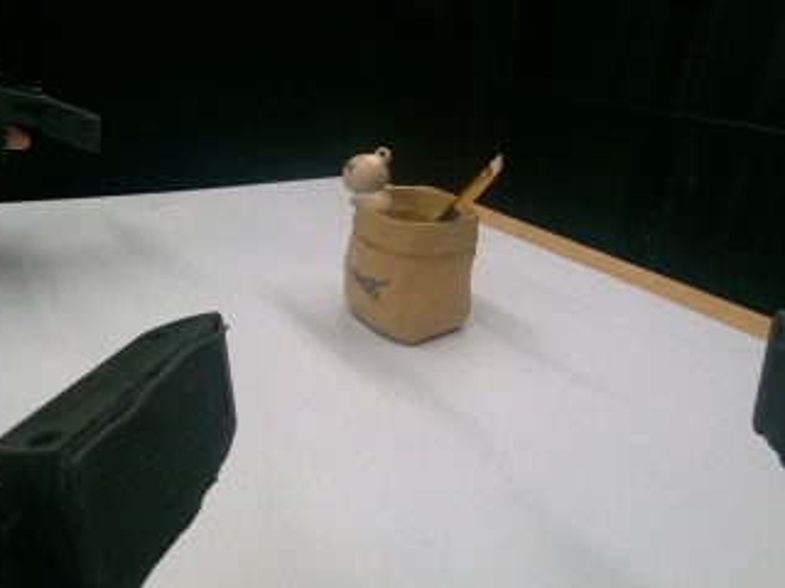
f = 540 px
**So how far away from us is the pot seen at <410, 278> in this picture in cm? No need to be exact.**
30 cm

**need width of the pot seen at <410, 278>
[cm] No need to be exact.**
7 cm

